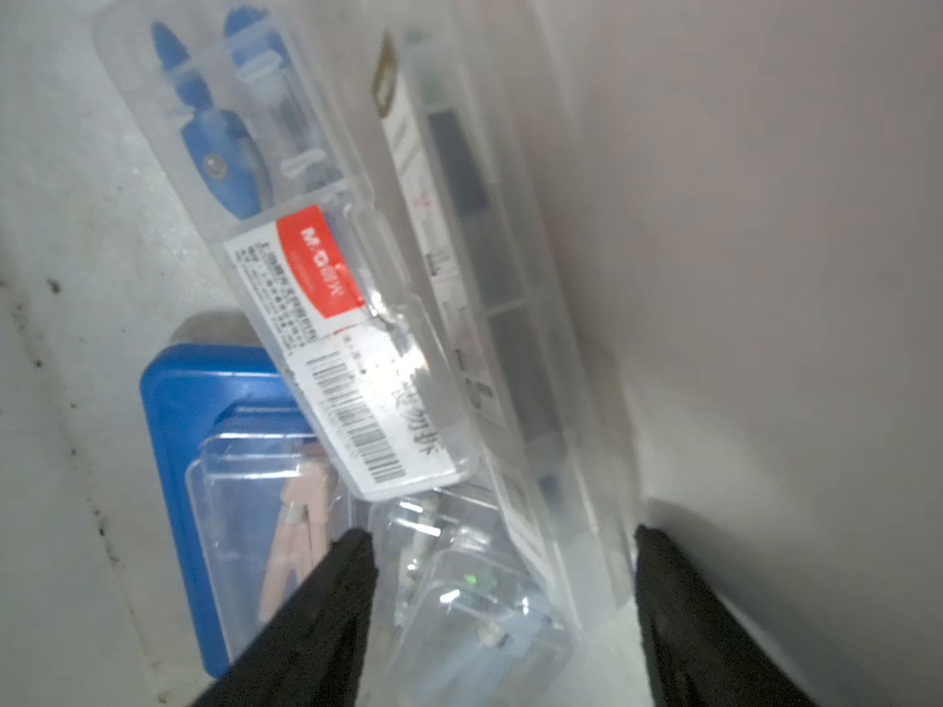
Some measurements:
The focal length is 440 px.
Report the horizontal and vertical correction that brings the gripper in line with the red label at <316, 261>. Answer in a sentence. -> Shift 3.6 centimeters left and 5.9 centimeters up.
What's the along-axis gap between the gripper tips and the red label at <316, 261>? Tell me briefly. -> 1.5 centimeters more.
